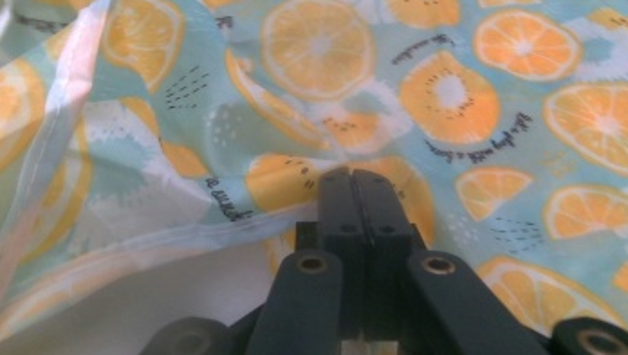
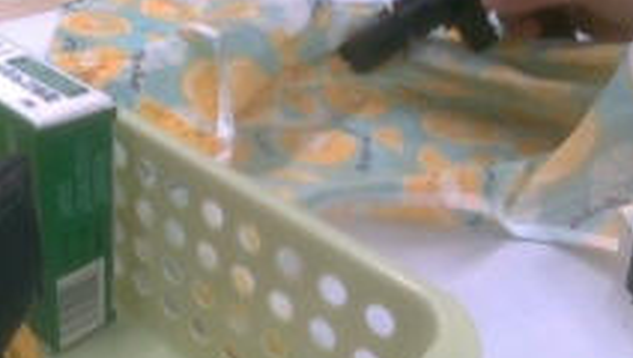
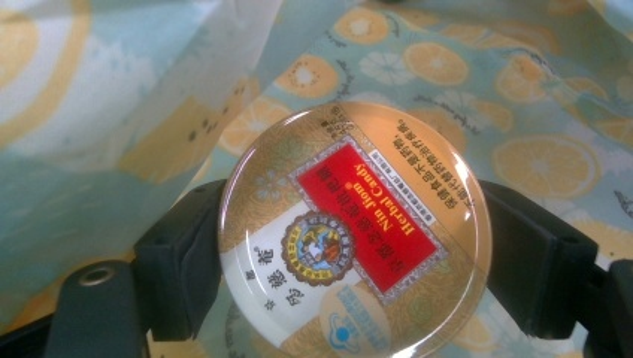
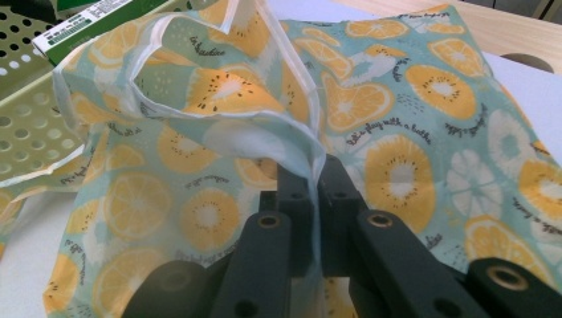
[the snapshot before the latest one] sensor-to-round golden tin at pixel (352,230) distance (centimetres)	7
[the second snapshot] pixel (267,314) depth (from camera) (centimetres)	20
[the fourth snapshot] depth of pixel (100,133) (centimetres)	16
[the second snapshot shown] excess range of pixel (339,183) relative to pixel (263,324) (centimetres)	12
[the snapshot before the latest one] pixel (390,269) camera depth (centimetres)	7
